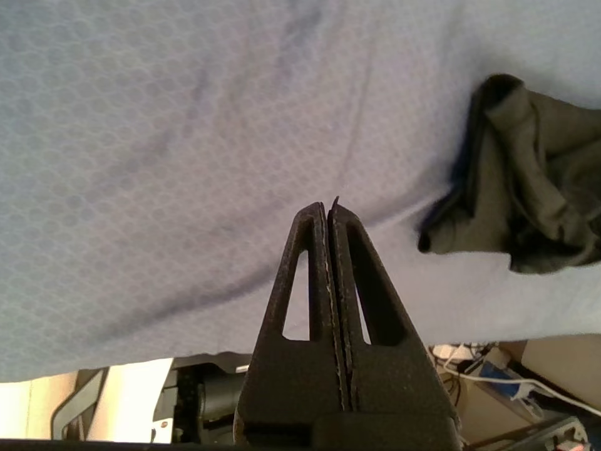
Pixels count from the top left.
Input: The point at (409,35) or the point at (511,361), which one's closer?
Output: point at (409,35)
Input: Estimate how far the point at (511,361) lies from the point at (409,35) in the physical scene. In millimetres, please.
Output: 1292
Input: Depth-wise, the point at (474,76) or the point at (271,246): which comes first?
Output: point at (271,246)
Input: How much is the distance from the point at (108,95) to the point at (170,223) in millimetres?
Output: 70
Input: So how much further back is the point at (170,223) than the point at (108,95), then in millimetres?
Output: 35
